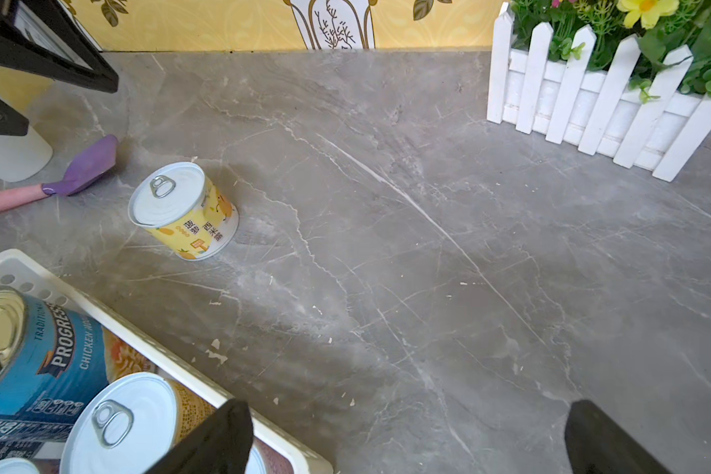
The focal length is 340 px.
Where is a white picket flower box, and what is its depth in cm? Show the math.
Pixel: (576, 105)
Edges: (604, 154), (628, 37)
Apparent span = √((628 - 604)² + (154 - 37)²) = 119 px
True span ≈ 11.6 cm
Depth = focal length · true span / apparent span = 340 · 11.6 / 119 = 33.1 cm
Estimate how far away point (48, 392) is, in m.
0.22
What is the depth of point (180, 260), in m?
0.36
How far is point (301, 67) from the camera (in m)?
0.53
